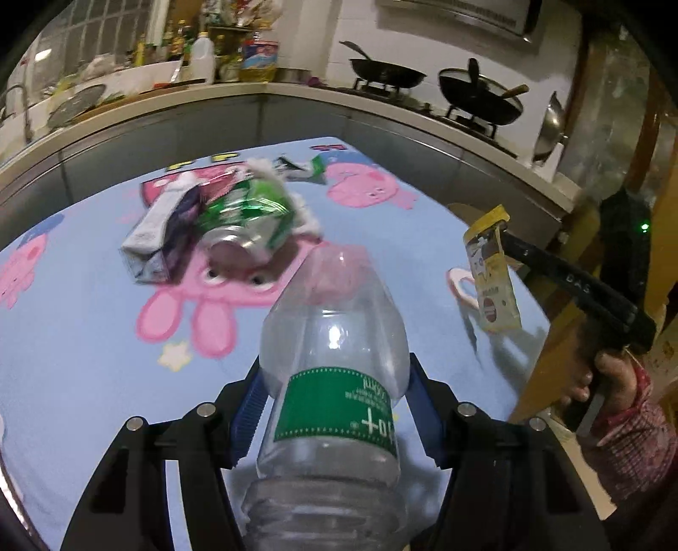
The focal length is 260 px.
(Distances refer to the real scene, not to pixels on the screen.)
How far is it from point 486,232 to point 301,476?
0.224 metres

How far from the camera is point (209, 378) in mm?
168

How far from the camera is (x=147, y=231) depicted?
17.9 cm

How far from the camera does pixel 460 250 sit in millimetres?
349

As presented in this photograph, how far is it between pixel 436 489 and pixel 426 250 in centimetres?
27.8

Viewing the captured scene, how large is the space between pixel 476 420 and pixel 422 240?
301 mm

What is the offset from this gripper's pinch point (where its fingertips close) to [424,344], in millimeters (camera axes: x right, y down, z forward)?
(85, 15, 101)

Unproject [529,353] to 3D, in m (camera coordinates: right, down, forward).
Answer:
(0.247, 0.079, 0.255)

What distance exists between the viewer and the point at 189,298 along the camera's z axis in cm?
20.4

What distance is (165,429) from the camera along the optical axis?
69 mm

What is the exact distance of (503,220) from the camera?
184mm

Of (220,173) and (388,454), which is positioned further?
(220,173)

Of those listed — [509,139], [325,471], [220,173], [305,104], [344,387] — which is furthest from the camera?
[509,139]

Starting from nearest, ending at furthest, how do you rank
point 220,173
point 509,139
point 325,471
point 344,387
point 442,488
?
point 325,471
point 344,387
point 442,488
point 220,173
point 509,139

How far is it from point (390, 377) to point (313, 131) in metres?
0.912

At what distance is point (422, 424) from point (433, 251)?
0.279 m

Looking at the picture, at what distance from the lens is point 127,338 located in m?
0.164

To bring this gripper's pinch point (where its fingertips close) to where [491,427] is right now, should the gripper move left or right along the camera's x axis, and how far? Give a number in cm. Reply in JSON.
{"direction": "right", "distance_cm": 5.3}

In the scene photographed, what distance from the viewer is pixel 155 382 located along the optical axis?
0.498ft

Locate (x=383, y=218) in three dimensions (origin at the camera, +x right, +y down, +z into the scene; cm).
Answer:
(6.8, -10.2, 35.3)

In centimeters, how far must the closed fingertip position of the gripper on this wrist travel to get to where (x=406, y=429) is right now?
10.2

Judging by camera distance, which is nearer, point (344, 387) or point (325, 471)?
point (325, 471)

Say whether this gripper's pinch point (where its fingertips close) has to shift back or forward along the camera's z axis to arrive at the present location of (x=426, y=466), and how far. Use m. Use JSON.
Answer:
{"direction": "forward", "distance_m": 0.026}

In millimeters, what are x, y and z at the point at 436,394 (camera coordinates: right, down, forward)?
(40, 40, 91)

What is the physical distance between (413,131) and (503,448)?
2.609 feet

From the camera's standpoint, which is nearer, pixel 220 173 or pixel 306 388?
pixel 306 388

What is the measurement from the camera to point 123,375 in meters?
0.145
